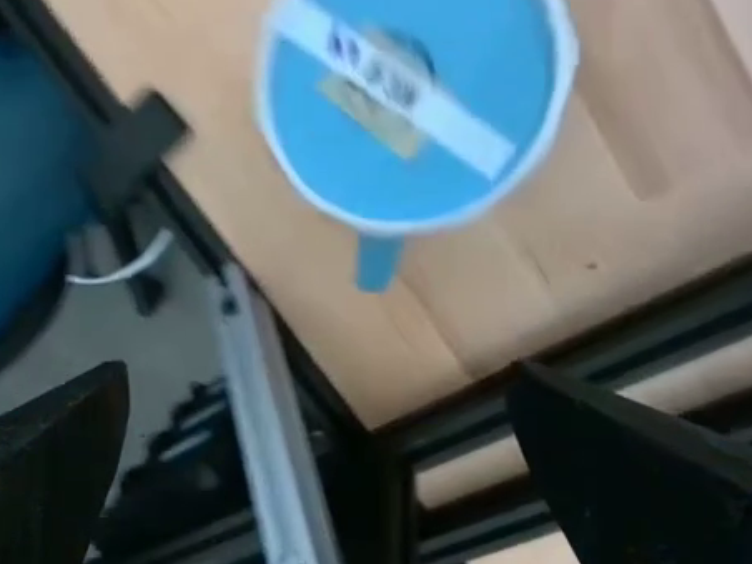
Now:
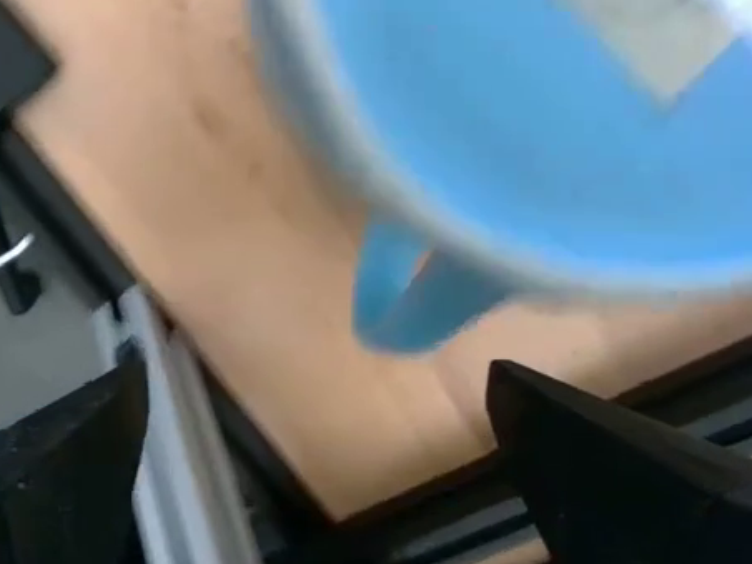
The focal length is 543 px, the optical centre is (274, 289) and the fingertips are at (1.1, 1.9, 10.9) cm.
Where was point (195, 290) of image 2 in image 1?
[269, 261]
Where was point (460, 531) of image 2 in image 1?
[451, 428]
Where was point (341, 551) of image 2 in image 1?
[371, 448]
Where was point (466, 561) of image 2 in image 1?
[458, 452]
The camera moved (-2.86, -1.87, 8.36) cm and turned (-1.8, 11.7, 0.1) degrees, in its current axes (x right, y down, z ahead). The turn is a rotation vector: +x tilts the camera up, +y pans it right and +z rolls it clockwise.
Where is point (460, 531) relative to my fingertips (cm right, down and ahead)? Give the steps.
In image 1: (451, 428)
Lens distortion: small
Corrected for the turn = (451, 428) rotated by (1.8, -11.7, -0.1) degrees = (334, 404)
Parallax in y = 404 - 531 = -127 px
Pixels from centre = 404 - 289 = 115 px
Depth = (focal length * move down - pixels from centre * move ahead) / parallax = (543 * (-1.87) - 115 * 8.36) / (-127) = (-1015.41 - 961.4) / (-127) = -1976.81 / (-127) = 15.6 cm
Right of the camera = (x - centre x) * depth / focal length = (460 - 274) * 15.6 / 543 = 5.3 cm
Down from the camera = (y - centre y) * depth / focal length = (531 - 289) * 15.6 / 543 = 7.0 cm
Offset = (right, down, depth) - fingertips = (5.3, 7.0, 15.6) - (1.1, 1.9, 10.9) = (4.2, 5.1, 4.7) cm
Is that point where the fingertips would close? no
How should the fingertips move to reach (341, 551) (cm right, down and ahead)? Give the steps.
In image 1: (371, 448)
Lens distortion: small
Corrected for the turn = (371, 448) rotated by (1.8, -11.7, -0.1) degrees = (259, 427)
Parallax in y = 427 - 551 = -124 px
Pixels from centre = 427 - 289 = 138 px
Depth = (focal length * move down - pixels from centre * move ahead) / parallax = (543 * (-1.87) - 138 * 8.36) / (-124) = (-1015.41 - 1153.68) / (-124) = -2169.09 / (-124) = 17.5 cm
Right of the camera = (x - centre x) * depth / focal length = (341 - 274) * 17.5 / 543 = 2.2 cm
Down from the camera = (y - centre y) * depth / focal length = (551 - 289) * 17.5 / 543 = 8.4 cm
Offset = (right, down, depth) - fingertips = (2.2, 8.4, 17.5) - (1.1, 1.9, 10.9) = (1.1, 6.5, 6.6) cm
Is that point where the fingertips would close? no
